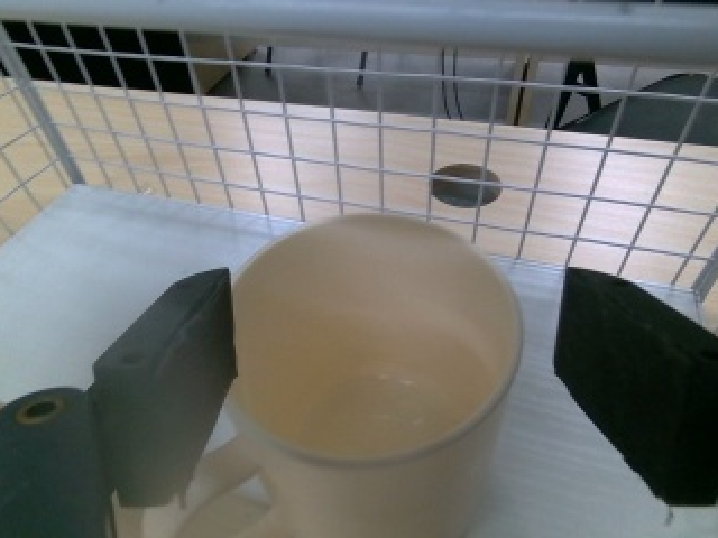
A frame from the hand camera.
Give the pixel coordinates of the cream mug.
[373, 370]
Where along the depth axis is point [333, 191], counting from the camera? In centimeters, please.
Close to 33.4 cm.
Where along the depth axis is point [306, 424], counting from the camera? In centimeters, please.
Looks like 19.6 cm.
